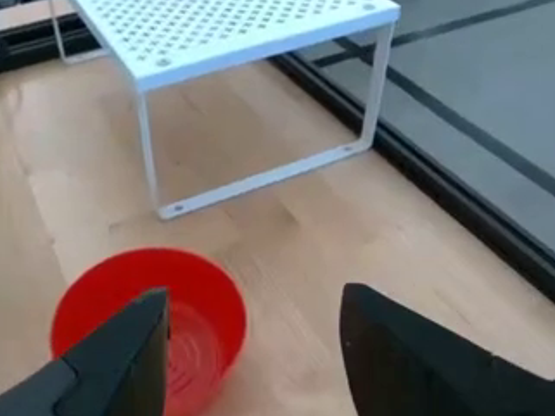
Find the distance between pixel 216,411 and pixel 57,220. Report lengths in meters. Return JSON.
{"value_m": 0.220}
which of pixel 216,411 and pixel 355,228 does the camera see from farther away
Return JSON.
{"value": "pixel 355,228"}
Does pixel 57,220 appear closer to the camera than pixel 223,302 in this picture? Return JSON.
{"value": false}
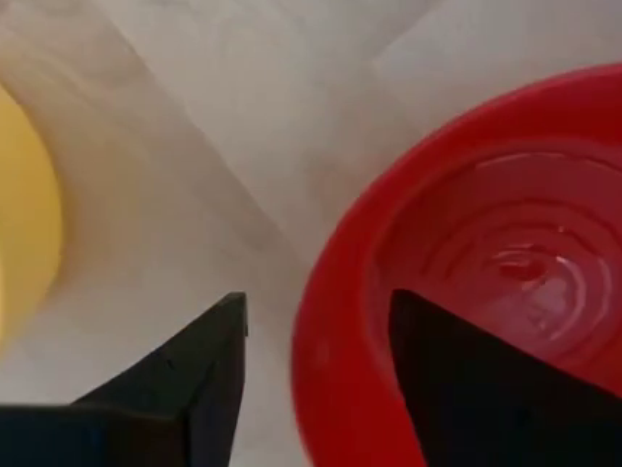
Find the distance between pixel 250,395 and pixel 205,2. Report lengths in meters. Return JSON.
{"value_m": 0.122}
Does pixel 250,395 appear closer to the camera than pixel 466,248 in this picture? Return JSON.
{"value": false}
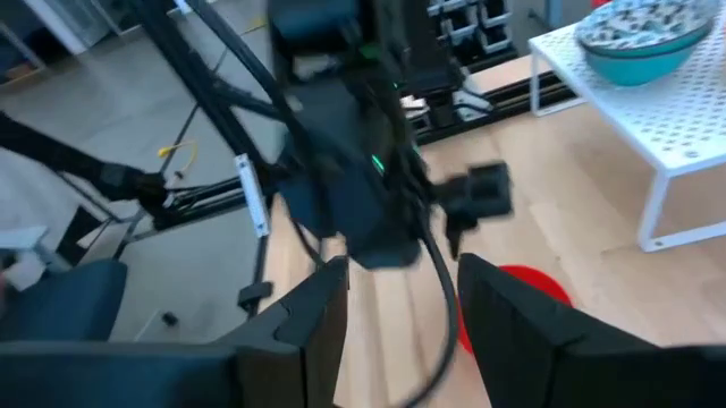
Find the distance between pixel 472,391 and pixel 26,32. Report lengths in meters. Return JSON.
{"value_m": 7.148}
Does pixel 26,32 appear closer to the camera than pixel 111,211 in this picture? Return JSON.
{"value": false}
